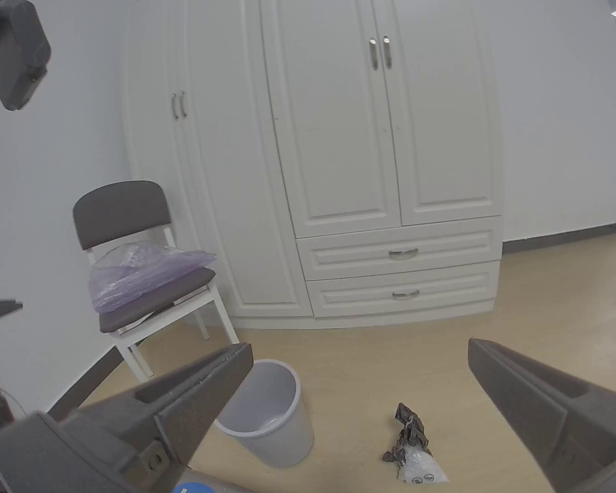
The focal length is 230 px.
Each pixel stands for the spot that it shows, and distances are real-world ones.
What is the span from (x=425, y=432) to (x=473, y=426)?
13.5cm

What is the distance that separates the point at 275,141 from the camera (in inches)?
30.86

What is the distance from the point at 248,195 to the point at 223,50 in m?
0.57

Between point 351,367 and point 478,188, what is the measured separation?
79.5cm

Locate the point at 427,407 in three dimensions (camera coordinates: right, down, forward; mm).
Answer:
(332, 490, 564)

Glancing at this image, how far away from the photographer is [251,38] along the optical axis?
664 mm

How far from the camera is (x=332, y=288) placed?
945 mm

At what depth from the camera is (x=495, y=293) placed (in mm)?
775

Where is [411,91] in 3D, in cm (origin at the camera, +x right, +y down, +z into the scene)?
(31.8, -49.9, 60.8)

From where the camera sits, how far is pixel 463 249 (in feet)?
2.46

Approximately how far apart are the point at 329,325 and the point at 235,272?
475 millimetres

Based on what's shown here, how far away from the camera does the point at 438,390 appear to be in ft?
1.97

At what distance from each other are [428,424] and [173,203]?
1246mm

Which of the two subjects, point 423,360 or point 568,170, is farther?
point 568,170

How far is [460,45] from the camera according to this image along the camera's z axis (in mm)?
498

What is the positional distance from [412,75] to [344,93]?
234 mm

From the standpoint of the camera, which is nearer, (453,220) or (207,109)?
(453,220)

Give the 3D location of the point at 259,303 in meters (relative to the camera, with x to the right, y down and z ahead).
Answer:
(-0.223, 0.259, 1.074)

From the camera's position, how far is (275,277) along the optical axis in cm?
99.6

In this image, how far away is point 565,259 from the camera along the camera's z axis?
902mm

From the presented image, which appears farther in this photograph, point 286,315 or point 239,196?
point 286,315
